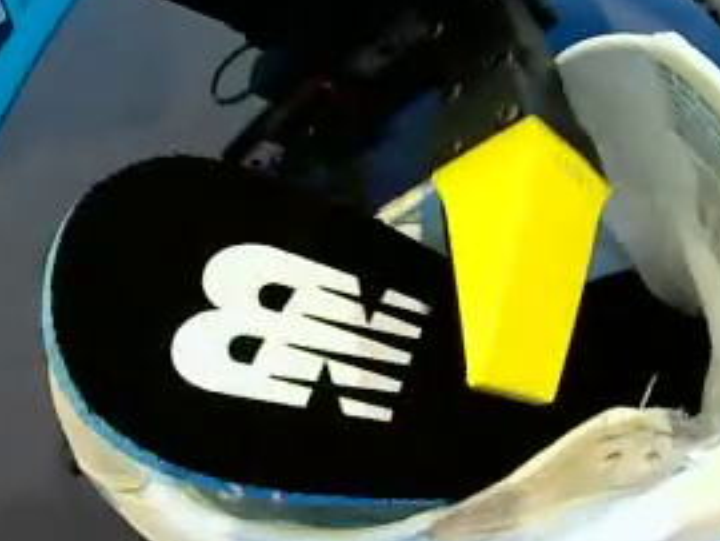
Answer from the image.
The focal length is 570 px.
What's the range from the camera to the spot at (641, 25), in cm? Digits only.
42.6
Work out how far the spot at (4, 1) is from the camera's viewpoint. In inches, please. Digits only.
13.8
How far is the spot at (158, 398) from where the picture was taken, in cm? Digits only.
7.0
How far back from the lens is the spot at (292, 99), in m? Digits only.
0.150
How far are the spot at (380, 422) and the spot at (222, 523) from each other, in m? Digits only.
0.047
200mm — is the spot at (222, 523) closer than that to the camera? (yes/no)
Yes.
